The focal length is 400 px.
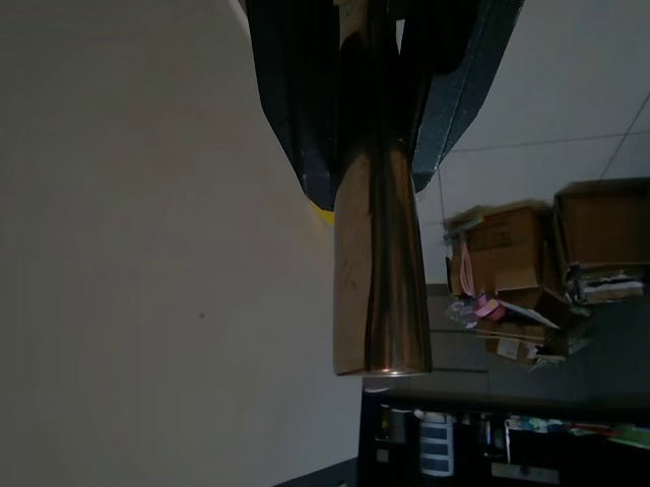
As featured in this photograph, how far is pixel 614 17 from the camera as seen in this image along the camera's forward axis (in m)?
0.812

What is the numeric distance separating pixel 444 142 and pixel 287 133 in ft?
0.094

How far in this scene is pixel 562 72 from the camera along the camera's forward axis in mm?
909

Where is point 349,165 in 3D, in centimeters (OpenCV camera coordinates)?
(0.5, -1.5, 7.3)

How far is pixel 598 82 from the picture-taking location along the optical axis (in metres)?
0.925

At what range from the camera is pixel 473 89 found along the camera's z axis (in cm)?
6.6

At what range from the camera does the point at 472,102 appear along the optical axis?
0.224ft

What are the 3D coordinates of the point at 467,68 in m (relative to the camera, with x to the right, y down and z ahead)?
(0.023, -0.029, 0.063)

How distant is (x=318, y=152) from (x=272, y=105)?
1.2cm

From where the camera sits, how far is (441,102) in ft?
0.222

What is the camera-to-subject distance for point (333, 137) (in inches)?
2.85

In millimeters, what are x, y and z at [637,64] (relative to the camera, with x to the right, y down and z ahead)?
(698, -414, 882)

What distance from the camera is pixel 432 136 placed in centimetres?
7.2

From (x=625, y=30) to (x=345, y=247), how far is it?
42.76 inches

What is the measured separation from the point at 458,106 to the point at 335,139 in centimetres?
2.2

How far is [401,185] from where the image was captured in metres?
0.069
